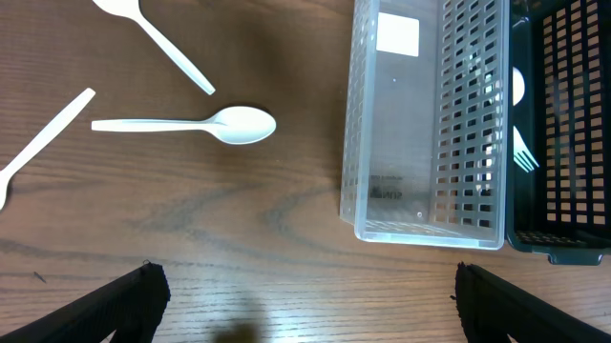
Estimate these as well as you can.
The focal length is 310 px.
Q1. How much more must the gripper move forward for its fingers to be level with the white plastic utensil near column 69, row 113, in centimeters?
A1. ~20.2 cm.

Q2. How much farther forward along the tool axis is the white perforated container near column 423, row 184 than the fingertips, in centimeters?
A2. ~23.0 cm.

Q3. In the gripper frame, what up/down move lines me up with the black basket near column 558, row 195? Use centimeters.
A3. Down: 9.8 cm.

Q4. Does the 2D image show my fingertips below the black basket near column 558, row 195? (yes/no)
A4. Yes.

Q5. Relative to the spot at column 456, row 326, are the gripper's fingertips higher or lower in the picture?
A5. Higher.

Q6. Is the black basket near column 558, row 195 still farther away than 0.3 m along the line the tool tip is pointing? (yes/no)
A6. No.

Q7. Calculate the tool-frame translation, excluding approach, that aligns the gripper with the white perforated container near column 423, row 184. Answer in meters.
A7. Right: 0.127 m, then down: 0.090 m.

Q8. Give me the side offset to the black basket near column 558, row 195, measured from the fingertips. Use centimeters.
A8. Right: 27.4 cm.

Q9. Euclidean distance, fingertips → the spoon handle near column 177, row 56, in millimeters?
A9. ~281 mm.

